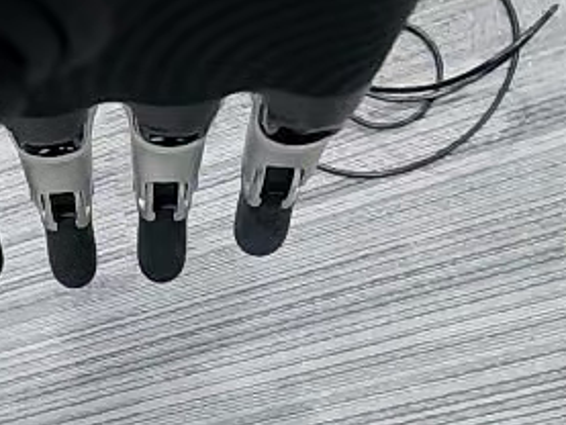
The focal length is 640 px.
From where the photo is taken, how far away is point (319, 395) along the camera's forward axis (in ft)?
2.071

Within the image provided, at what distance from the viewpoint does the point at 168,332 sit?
0.647 m

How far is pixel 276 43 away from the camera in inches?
3.70

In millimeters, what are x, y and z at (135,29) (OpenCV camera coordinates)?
(-17, -21, 78)

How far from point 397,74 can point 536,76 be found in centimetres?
12.1

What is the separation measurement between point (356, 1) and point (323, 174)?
60.8cm

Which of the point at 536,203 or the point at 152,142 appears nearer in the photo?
the point at 152,142

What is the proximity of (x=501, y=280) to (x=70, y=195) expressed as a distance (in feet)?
1.840

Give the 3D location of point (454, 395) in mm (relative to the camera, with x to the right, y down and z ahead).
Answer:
(153, 169, 636)

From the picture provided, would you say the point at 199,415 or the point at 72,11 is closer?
the point at 72,11

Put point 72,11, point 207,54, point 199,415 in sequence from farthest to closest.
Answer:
point 199,415
point 207,54
point 72,11

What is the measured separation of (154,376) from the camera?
0.635 m

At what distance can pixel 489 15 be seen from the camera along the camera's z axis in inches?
29.17

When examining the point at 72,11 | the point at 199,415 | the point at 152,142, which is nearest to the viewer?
the point at 72,11

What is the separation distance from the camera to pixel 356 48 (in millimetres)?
101

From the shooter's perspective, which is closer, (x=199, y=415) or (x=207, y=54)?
(x=207, y=54)

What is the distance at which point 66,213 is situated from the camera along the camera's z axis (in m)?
0.175

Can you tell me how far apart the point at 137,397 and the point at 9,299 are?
18.4 cm

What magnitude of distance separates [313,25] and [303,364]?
0.573m

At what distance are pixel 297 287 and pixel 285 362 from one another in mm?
75

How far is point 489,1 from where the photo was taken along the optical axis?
0.745 meters

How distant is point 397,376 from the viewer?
63.8cm

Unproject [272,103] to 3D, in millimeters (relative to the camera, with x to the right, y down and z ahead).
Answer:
(-2, -18, 117)
